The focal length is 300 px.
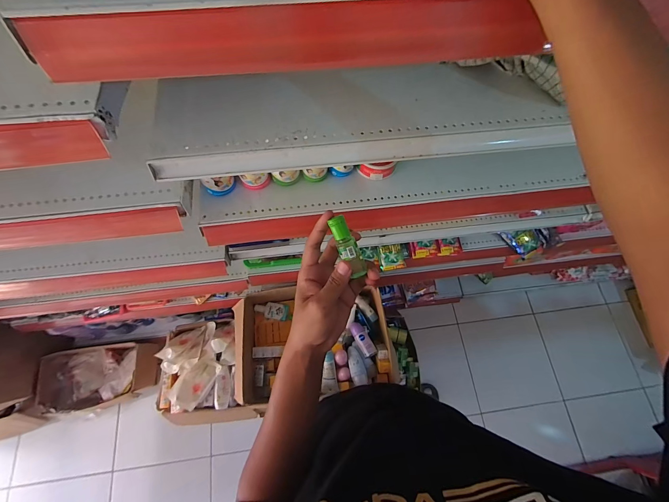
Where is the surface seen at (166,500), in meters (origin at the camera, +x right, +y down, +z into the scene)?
(-0.809, 1.196, 1.418)

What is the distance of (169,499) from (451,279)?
1723 millimetres

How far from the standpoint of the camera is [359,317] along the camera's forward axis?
0.92 metres

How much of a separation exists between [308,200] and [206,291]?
735 mm

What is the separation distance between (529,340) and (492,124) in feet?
4.68

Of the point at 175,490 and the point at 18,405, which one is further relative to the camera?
the point at 175,490

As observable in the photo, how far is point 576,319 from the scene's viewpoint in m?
1.35

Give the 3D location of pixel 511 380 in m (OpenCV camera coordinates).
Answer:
(0.842, 0.618, 1.408)

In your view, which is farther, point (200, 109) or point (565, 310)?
point (565, 310)

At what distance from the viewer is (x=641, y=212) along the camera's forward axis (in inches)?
8.65

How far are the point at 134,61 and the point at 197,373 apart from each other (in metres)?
1.01

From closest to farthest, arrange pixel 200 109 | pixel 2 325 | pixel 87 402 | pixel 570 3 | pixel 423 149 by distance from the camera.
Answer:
pixel 570 3
pixel 423 149
pixel 200 109
pixel 2 325
pixel 87 402

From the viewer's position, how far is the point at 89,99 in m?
0.29

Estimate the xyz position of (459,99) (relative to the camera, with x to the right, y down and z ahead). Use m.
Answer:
(0.177, -0.215, 0.419)

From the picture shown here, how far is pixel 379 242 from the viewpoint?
723mm

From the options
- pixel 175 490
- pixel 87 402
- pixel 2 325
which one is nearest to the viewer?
pixel 2 325

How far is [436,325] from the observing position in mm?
1524

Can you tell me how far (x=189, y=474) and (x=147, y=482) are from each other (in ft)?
0.63

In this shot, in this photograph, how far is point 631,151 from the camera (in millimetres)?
211

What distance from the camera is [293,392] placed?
34.7cm

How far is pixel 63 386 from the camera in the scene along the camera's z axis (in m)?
1.27

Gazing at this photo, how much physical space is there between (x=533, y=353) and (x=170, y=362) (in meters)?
1.59

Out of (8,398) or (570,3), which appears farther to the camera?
(8,398)
